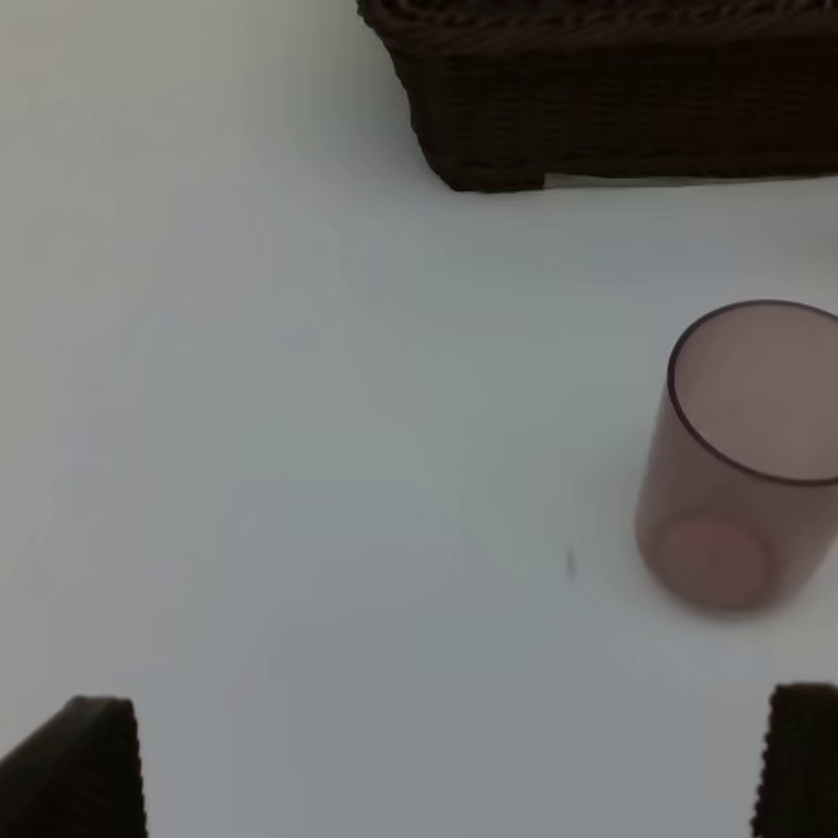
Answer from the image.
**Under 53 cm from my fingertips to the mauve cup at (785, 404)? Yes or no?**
yes

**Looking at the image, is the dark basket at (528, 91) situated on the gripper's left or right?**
Aligning the TCP with the dark basket at (528, 91) requires a shift to the right.

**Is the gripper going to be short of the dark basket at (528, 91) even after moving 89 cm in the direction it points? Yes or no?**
no

